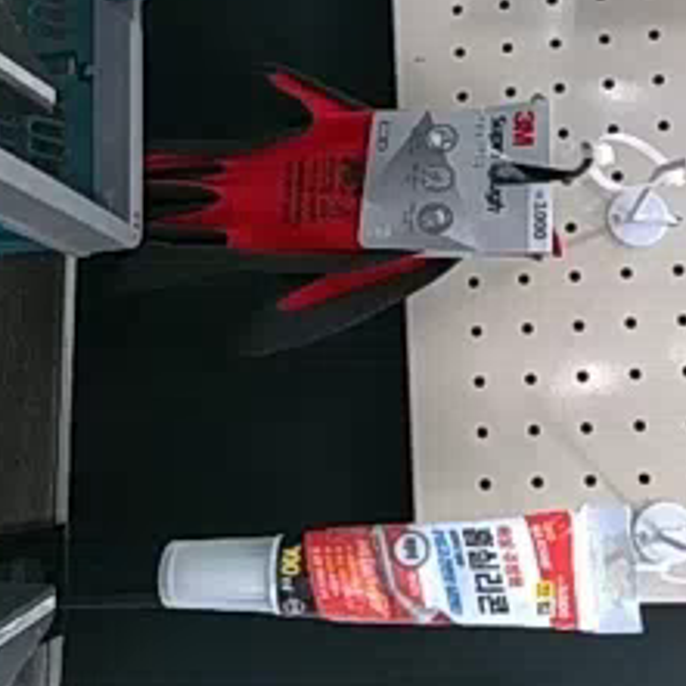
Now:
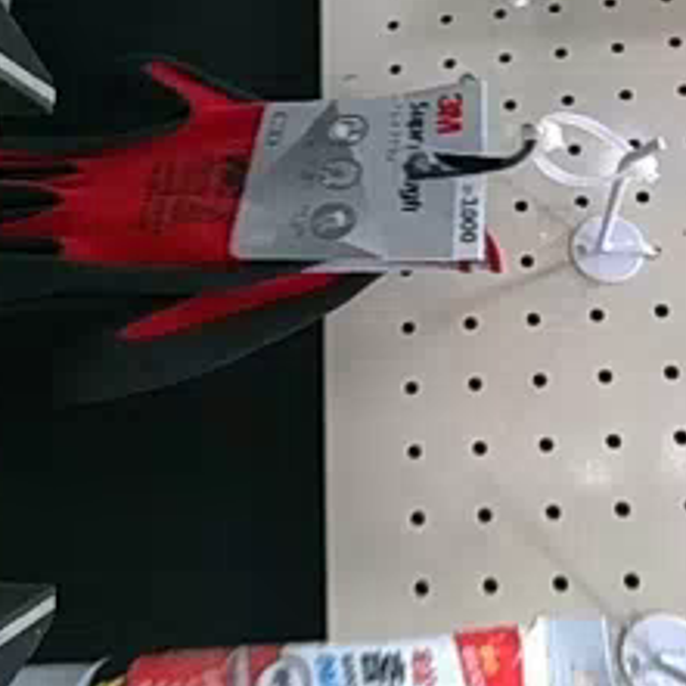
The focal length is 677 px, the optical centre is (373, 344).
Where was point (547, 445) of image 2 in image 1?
[583, 376]
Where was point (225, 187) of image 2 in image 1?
[345, 186]
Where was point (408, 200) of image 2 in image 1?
[492, 202]
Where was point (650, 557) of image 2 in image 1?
[659, 461]
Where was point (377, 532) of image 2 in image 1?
[451, 443]
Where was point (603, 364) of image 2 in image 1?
[630, 313]
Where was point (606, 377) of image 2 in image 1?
[632, 323]
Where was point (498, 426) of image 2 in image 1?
[545, 362]
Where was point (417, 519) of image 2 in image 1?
[481, 433]
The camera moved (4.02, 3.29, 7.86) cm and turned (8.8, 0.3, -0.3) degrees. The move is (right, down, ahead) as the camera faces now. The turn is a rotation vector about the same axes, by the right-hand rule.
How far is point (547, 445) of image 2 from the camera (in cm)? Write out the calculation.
In image 1: (583, 376)
Lens distortion: small
Corrected for the turn = (583, 376) rotated by (-8.8, -0.3, 0.3) degrees = (583, 483)
Parallax in y = 483 - 445 = 38 px
Pixels from centre = 483 - 344 = 139 px
Depth = (focal length * move down - pixels from centre * move ahead) / parallax = (677 * 3.29 - 139 * 7.86) / 38 = (2227.33 - 1092.54) / 38 = 1134.79 / 38 = 29.9 cm
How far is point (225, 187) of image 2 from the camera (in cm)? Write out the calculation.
In image 1: (345, 186)
Lens distortion: small
Corrected for the turn = (345, 186) rotated by (-8.8, -0.3, 0.3) degrees = (343, 292)
Parallax in x = 343 - 225 = 118 px
Pixels from centre = 343 - 373 = -30 px
Depth = (focal length * move right - pixels from centre * move ahead) / parallax = (677 * 4.02 - (-30) * 7.86) / 118 = (2721.54 - (-235.8)) / 118 = 2957.34 / 118 = 25.1 cm
